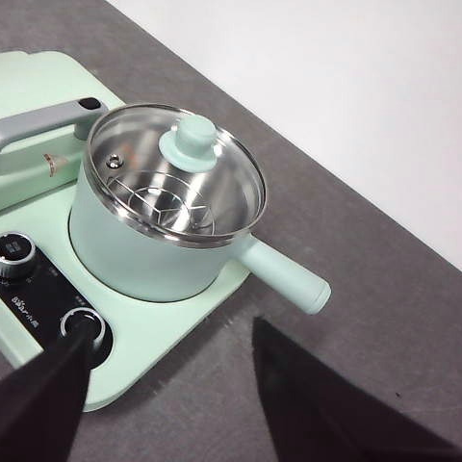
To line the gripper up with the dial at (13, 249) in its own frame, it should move 12 cm to the left and 6 cm down.
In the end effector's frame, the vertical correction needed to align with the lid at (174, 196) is 5 cm down.
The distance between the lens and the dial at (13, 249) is 34 cm.
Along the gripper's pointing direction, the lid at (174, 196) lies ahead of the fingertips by 28 cm.
